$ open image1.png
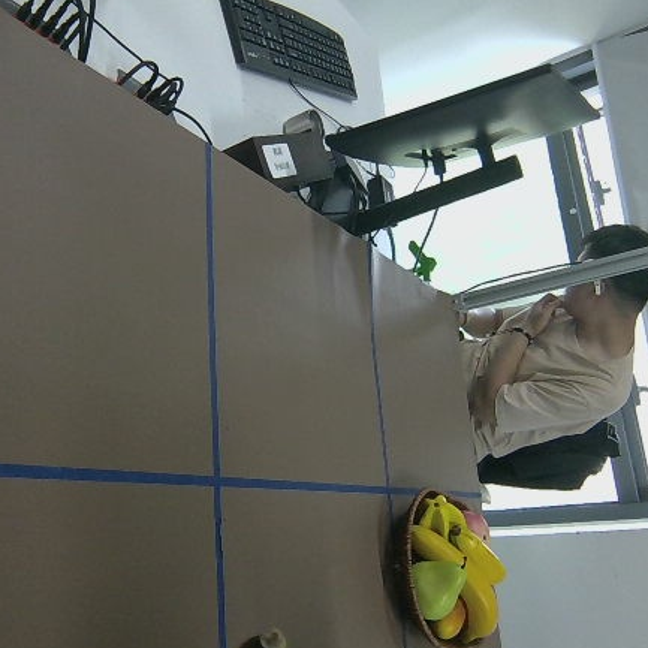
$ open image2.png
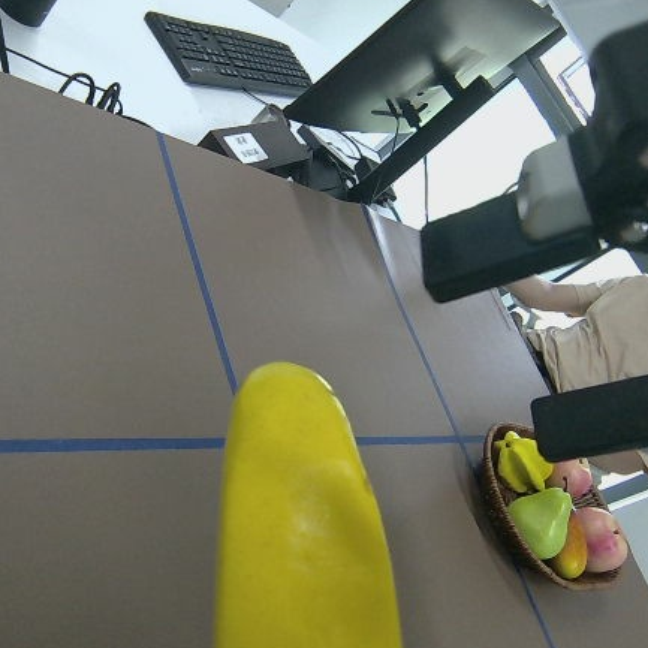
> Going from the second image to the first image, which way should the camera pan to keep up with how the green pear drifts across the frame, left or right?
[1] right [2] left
[2] left
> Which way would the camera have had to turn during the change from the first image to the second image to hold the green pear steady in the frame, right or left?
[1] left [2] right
[2] right
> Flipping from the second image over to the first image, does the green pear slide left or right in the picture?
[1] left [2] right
[1] left
